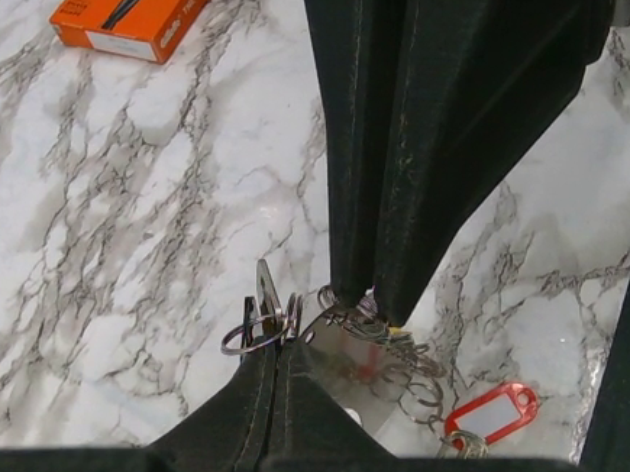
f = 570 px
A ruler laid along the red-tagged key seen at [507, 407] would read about 1.6 in.
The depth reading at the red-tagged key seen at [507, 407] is 11.2 in.
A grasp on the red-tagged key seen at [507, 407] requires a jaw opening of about 0.8 in.
